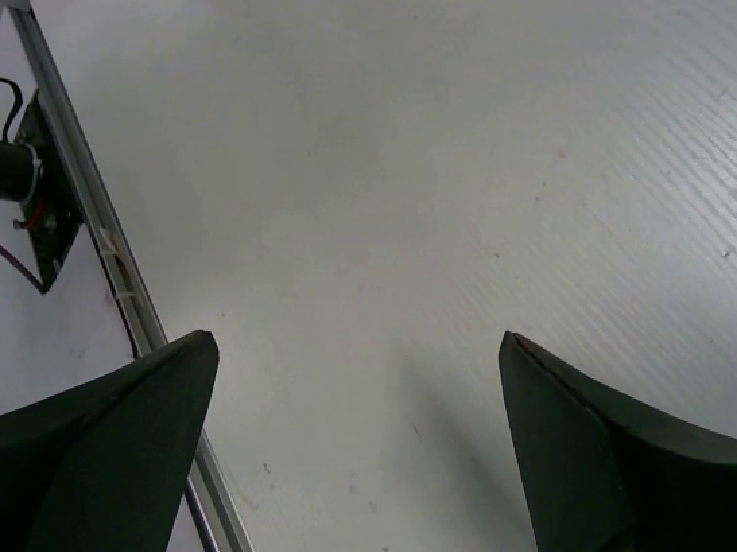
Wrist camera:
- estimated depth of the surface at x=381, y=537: 276mm
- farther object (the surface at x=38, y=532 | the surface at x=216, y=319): The surface at x=216, y=319
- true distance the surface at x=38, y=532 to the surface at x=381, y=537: 234mm
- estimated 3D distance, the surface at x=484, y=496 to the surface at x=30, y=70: 694mm
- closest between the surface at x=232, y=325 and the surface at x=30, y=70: The surface at x=232, y=325
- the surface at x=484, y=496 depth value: 240mm
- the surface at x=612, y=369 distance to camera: 209mm
